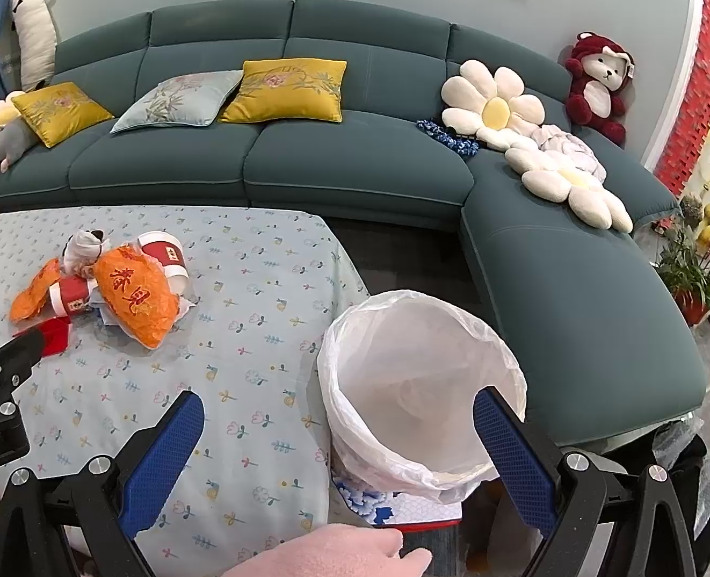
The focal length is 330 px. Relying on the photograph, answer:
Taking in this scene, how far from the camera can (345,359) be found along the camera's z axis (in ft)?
1.393

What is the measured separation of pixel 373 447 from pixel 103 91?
1.854 m

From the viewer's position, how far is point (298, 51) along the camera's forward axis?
1.159 meters

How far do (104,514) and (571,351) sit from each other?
0.675 m

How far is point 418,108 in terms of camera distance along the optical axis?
49.55 inches

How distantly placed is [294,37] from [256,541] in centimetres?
164.9

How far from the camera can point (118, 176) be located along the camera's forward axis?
847 millimetres

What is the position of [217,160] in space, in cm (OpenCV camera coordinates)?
(-40.8, -38.8, 89.0)

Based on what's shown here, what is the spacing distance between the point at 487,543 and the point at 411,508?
0.341m

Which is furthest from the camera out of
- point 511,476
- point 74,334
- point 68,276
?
point 68,276

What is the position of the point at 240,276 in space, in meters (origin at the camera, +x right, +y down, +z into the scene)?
(-0.167, -0.018, 0.467)

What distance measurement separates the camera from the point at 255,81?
1037 millimetres

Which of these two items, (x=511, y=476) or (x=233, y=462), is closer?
(x=511, y=476)

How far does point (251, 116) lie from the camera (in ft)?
3.275

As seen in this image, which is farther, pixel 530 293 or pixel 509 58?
pixel 509 58

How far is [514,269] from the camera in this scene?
0.696m

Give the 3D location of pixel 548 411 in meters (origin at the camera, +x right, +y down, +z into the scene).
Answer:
(0.348, 0.215, 0.493)

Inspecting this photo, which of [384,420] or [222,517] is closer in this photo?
[222,517]

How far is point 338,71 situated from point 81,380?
1.313m

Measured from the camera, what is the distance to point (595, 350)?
1.721 ft

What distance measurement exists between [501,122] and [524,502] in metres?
1.545

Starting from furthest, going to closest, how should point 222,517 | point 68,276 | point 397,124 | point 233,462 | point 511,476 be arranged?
point 397,124 → point 68,276 → point 233,462 → point 222,517 → point 511,476

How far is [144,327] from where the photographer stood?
1.106 feet
